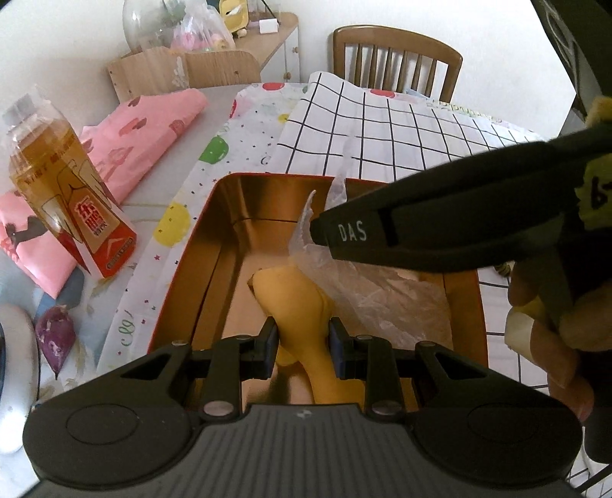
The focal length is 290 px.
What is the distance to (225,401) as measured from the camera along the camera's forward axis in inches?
2.46

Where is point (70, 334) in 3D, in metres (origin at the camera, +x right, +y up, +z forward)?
(-0.210, -0.071, 0.187)

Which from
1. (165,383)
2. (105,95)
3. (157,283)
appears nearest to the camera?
(165,383)

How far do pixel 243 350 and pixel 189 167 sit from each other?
0.286 meters

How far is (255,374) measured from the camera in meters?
0.097

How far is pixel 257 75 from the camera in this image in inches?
18.06

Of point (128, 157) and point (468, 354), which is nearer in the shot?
point (468, 354)

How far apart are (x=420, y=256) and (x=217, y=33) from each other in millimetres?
688

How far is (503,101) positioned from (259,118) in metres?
1.168

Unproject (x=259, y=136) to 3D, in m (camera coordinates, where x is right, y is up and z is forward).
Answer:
(-0.058, 0.154, 0.351)

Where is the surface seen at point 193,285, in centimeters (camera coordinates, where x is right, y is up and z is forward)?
(-7.4, -2.1, 18.3)

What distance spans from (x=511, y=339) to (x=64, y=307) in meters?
0.342

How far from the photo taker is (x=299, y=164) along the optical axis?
307mm

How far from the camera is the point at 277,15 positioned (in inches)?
29.19

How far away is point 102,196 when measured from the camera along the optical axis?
195mm

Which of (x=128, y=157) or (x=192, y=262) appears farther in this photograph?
(x=128, y=157)

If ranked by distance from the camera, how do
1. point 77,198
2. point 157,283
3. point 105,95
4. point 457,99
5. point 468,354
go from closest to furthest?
point 468,354, point 77,198, point 157,283, point 105,95, point 457,99

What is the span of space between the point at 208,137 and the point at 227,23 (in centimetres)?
53.7

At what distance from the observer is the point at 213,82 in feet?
1.525

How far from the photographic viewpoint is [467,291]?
16.4cm

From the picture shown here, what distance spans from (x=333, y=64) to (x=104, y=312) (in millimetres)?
1050

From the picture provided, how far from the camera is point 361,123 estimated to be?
0.359m

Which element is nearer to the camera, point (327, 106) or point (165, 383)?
point (165, 383)
